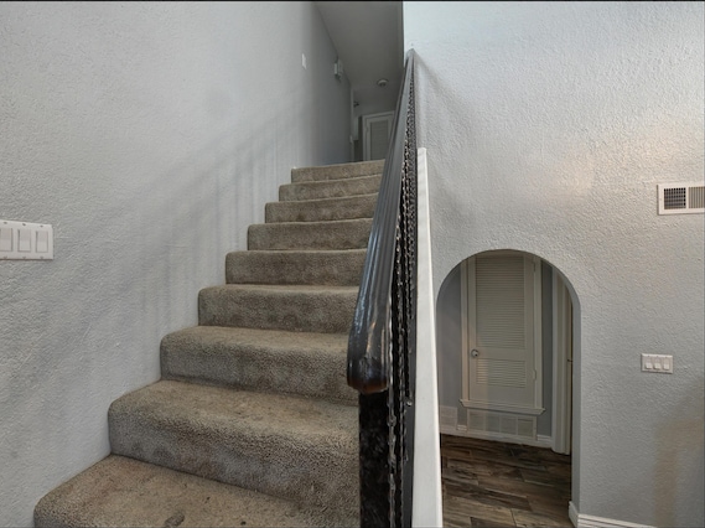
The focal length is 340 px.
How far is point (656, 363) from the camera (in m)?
2.12
